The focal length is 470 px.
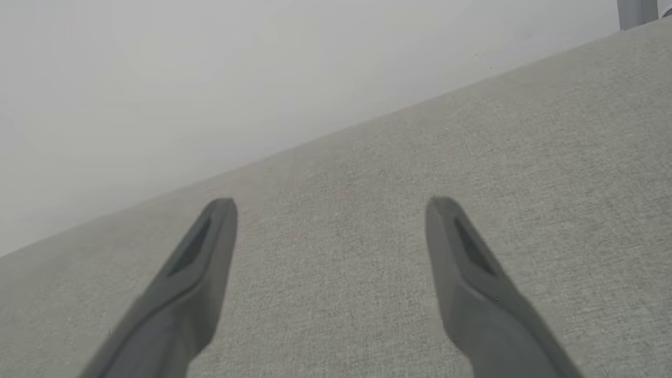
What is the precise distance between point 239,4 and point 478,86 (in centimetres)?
29.8

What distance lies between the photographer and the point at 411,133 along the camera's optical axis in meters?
0.39

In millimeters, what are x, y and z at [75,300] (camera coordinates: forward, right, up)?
(410, -226, -96)

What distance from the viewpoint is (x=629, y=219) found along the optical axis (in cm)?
24.0

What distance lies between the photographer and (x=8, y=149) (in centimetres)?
65.7

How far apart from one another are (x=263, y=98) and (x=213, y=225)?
1.735ft

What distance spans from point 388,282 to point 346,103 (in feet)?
1.22

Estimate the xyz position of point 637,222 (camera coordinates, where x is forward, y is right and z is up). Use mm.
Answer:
(237, 150, -16)

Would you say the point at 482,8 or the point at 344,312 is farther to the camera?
the point at 482,8

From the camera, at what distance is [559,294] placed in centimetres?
22.9

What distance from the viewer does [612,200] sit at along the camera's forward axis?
251 millimetres

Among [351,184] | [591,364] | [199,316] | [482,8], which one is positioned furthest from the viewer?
[482,8]

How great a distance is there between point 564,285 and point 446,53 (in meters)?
0.40

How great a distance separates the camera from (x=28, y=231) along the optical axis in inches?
29.58

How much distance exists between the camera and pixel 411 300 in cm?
26.0

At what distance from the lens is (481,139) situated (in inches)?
13.30

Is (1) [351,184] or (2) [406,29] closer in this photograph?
(1) [351,184]

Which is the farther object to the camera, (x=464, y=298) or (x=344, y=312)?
(x=344, y=312)

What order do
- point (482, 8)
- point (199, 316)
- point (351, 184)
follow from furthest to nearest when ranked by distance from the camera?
point (482, 8) > point (351, 184) > point (199, 316)

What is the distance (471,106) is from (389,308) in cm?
19.6

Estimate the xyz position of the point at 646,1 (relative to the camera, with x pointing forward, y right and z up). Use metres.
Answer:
(0.543, 0.376, 0.226)

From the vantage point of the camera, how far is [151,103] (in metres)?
0.61

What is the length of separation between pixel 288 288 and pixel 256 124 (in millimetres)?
367
